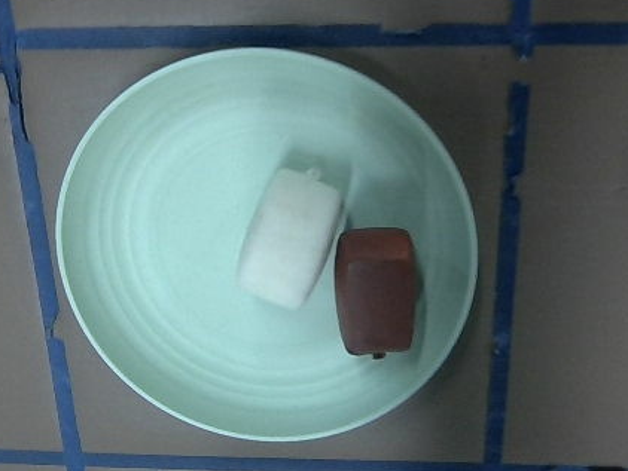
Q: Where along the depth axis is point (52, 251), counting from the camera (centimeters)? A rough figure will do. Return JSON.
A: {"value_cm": 36}
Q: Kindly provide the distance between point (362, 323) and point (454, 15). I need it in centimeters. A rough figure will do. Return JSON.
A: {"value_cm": 14}
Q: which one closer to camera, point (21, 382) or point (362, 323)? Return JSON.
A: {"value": "point (362, 323)"}
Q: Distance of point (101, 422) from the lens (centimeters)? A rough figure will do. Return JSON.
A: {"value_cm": 39}
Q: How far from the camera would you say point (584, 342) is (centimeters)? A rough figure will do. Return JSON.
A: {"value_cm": 36}
